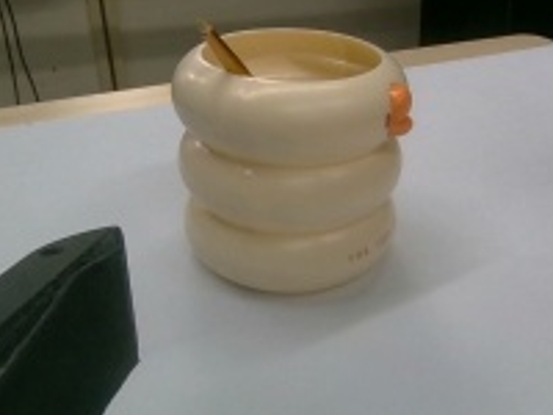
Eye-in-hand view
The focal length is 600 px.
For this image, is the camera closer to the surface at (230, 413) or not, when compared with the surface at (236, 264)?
Yes
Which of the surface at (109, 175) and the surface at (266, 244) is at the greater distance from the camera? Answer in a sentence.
Given the surface at (109, 175) and the surface at (266, 244), the farther one from the lens is the surface at (109, 175).
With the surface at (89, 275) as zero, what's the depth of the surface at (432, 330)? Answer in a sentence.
The front-to-back separation from the surface at (89, 275) back to the surface at (432, 330) is 17.4 centimeters.
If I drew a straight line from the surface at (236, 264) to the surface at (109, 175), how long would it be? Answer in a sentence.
The 3D distance between the surface at (236, 264) and the surface at (109, 175) comes to 14.4 centimeters.
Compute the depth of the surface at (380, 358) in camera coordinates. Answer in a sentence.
From where the picture was taken, the surface at (380, 358) is about 24.2 centimeters away.
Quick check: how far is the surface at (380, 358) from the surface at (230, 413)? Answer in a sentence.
The vector from the surface at (380, 358) to the surface at (230, 413) has a length of 6.3 centimeters.
